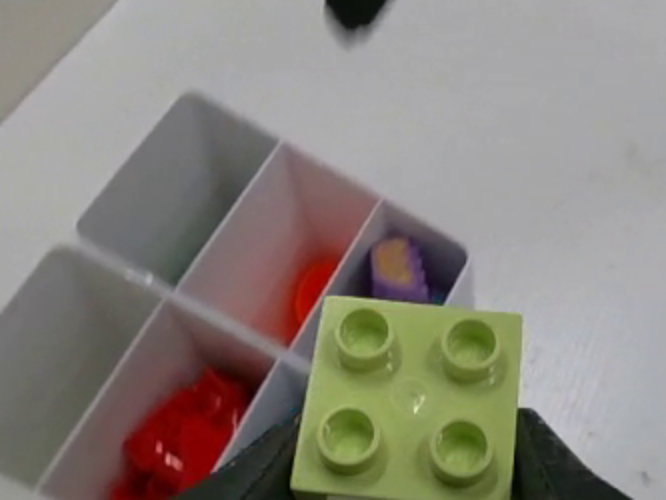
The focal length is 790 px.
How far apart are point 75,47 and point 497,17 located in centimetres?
32.9

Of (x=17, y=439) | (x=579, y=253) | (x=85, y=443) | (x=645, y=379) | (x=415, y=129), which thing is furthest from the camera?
(x=415, y=129)

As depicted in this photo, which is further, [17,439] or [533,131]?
[533,131]

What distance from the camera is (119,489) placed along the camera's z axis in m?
0.33

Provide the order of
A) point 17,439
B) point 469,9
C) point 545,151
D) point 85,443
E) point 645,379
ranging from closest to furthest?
point 85,443, point 17,439, point 645,379, point 545,151, point 469,9

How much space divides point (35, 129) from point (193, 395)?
1.116 feet

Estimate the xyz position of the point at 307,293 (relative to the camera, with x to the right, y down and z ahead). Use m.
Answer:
(-0.013, 0.024, 0.424)

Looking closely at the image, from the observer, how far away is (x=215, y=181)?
42.4cm

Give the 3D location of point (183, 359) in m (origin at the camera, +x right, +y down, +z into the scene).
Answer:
(-0.066, 0.049, 0.356)

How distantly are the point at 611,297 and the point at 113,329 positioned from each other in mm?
262

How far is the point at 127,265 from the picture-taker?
38.1cm

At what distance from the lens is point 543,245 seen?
1.496 ft

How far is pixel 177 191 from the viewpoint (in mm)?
401

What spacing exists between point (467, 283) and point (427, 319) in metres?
0.27

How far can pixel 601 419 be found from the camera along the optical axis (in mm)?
382

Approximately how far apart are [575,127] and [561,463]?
437 mm

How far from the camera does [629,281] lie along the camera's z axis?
1.404ft

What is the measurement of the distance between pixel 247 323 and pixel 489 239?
0.524 ft

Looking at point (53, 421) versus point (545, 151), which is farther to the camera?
point (545, 151)

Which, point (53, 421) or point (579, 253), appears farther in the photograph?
point (579, 253)

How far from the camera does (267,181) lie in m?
0.38

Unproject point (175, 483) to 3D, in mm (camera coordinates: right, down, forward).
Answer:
(-65, 97, 328)

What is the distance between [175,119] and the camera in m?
0.39
